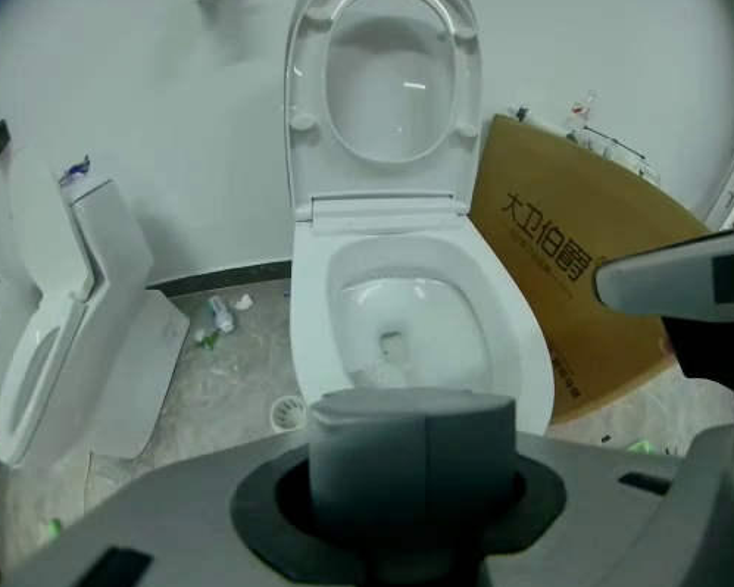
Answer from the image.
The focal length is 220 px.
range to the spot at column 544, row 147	411 mm
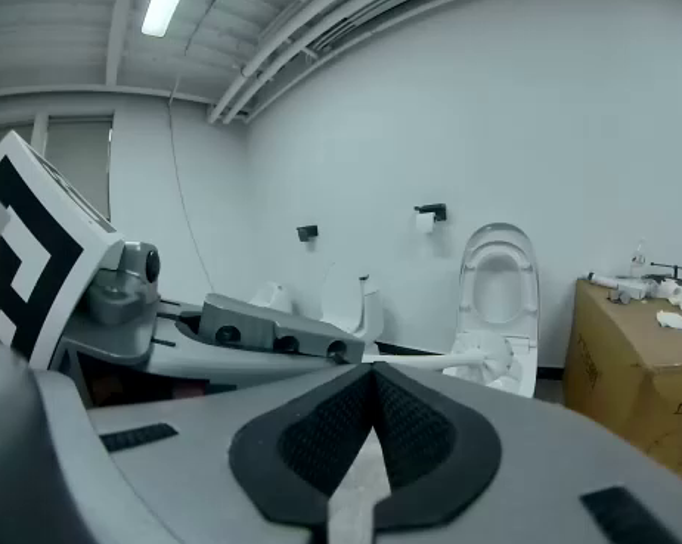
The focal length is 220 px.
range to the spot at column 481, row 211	1065 mm
